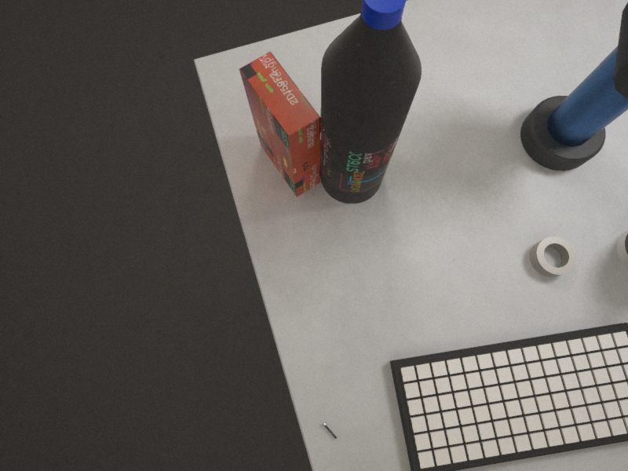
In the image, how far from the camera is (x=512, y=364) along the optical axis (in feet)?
1.667

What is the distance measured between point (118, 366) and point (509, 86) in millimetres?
1381

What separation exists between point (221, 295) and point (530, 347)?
1.104 m

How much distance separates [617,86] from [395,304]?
337 mm

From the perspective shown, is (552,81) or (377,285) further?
(552,81)

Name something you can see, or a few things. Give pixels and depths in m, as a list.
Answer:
- box (283,122): 0.419 m
- bottle (365,100): 0.346 m
- keyboard (514,399): 0.498 m

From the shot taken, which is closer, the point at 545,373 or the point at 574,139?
the point at 545,373

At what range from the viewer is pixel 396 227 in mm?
569

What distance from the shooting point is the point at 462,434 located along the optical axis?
1.602 feet

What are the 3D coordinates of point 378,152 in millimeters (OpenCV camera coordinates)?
(67, -86, 434)

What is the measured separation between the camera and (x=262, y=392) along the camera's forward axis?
1361 millimetres

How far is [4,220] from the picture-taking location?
1.524 metres

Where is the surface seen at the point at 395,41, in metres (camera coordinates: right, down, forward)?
(0.061, -0.146, 0.315)

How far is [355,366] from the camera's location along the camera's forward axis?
20.58 inches

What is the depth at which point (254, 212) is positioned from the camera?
0.577 m

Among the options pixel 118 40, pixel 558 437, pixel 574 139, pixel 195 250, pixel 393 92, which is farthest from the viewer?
pixel 118 40

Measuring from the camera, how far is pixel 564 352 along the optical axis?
50.8cm

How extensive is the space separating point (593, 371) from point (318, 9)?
5.586ft
